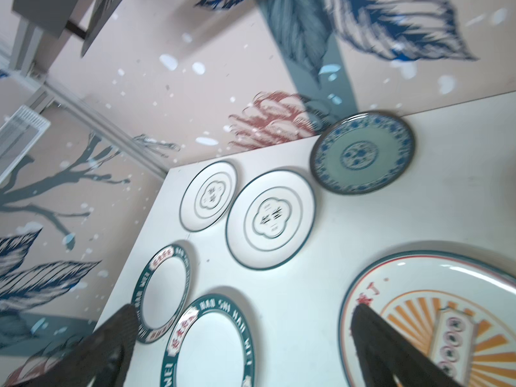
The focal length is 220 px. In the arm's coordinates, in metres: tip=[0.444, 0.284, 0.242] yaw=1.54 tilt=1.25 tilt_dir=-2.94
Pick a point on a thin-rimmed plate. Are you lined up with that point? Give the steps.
Thin-rimmed plate: at (208, 195)
Going straight down, the gripper lands at: (361, 358)
Gap right in the picture ~ -0.245 m
Gap up in the picture ~ 0.315 m
Picture right, in the arm's axes = (cos(yaw), sin(yaw)) = (cos(1.54), sin(1.54)) = (0.031, 1.000)
Picture up, in the arm's axes = (-sin(yaw), cos(yaw)) = (-1.000, 0.031)
Move = gap right * picture right + gap up * picture up = -0.245 * (0.031, 1.000) + 0.315 * (-1.000, 0.031) = (-0.323, -0.235) m
Goal = tip + move = (0.444, 0.284) + (-0.323, -0.235) = (0.121, 0.049) m
Length of the move = sqrt((-0.323)**2 + (-0.235)**2) = 0.399 m
Lined up (within 0.02 m)? 0.399 >= 0.02, so no
